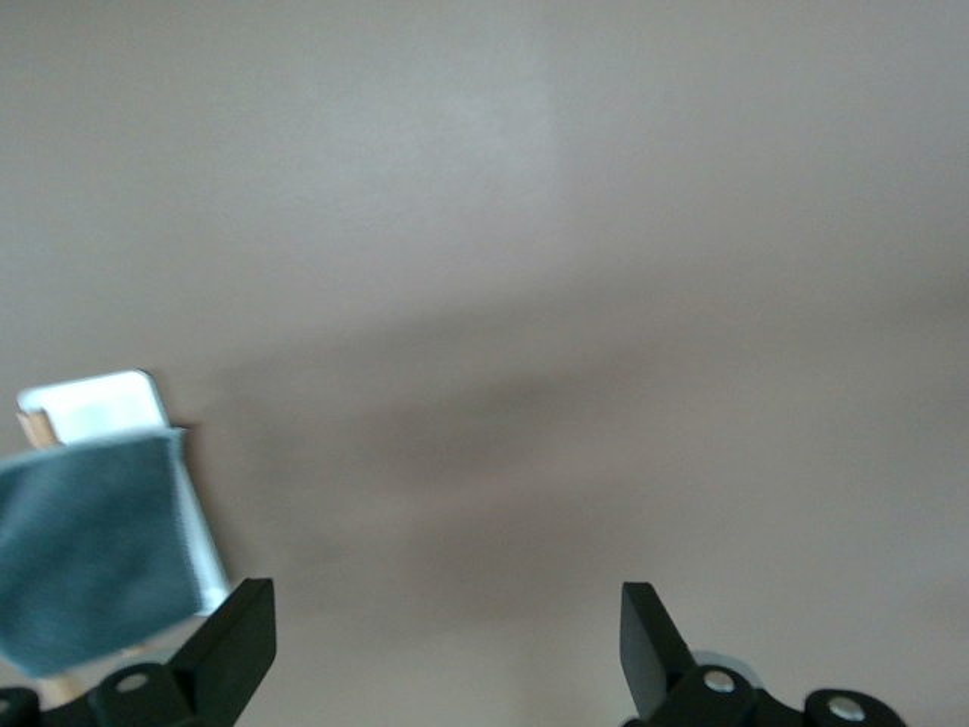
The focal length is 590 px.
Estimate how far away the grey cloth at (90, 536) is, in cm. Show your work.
Physical span ≈ 15.9 cm
Edges: (80, 443), (104, 654)
Span in the image = √((104 − 80)² + (654 − 443)²) = 212 px
Distance = focal length × physical span ÷ span in the image = 590 × 15.9 ÷ 212 = 44.2 cm
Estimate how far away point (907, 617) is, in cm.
60.3
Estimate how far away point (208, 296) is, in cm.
47.8
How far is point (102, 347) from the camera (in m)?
0.484
